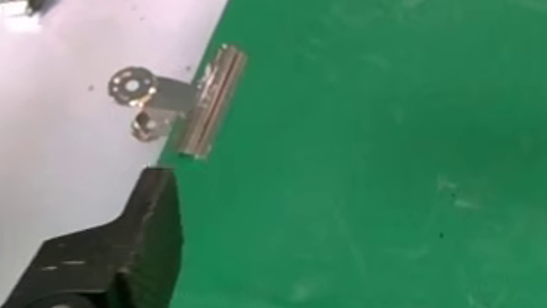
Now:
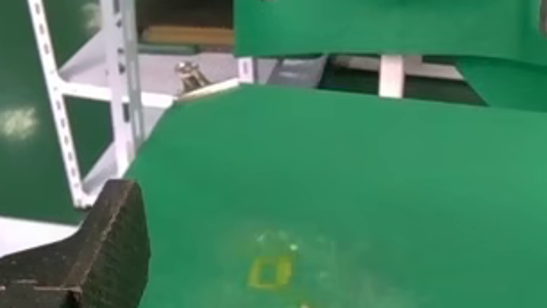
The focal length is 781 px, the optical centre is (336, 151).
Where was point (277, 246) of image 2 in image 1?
out of view
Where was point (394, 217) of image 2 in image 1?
out of view
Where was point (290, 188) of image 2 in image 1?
out of view
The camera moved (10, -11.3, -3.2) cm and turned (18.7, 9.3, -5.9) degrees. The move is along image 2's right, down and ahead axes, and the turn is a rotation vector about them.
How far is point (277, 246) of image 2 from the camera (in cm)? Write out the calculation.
Same point in image 1: out of view, so can't triangulate
Estimated depth ≈ 63.0 cm
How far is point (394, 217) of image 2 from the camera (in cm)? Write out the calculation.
Same point in image 1: out of view, so can't triangulate
Estimated depth ≈ 66.7 cm
